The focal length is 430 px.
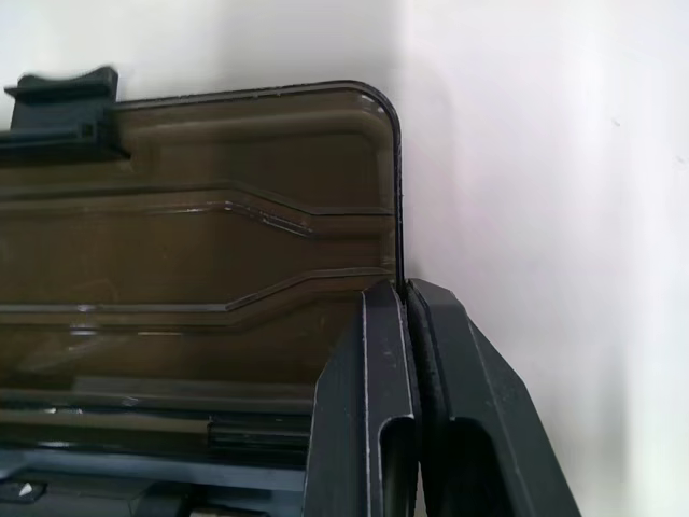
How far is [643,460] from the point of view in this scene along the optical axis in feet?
0.325

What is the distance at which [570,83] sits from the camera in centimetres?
11.1

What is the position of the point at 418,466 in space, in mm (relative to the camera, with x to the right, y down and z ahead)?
(12, 31, 62)

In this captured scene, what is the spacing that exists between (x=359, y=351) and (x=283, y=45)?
9.6 cm

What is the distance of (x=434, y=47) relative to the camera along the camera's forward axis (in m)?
0.116

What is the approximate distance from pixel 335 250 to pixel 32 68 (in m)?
0.120

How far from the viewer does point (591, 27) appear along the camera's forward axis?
0.365 ft

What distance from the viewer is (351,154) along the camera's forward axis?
0.341ft

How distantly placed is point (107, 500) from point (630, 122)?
15.8cm

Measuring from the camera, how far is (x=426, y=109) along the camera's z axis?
4.47 inches

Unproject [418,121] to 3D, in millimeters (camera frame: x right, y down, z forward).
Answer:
(21, -36, 113)

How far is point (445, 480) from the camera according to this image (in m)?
0.062

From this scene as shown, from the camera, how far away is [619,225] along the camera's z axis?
0.346 ft

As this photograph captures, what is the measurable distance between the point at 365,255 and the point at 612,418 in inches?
2.80

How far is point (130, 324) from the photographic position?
0.368ft

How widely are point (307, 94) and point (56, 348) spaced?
0.321 feet

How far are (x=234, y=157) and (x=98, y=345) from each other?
0.207ft

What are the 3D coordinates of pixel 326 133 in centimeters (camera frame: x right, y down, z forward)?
(-0.3, -3.1, 10.5)
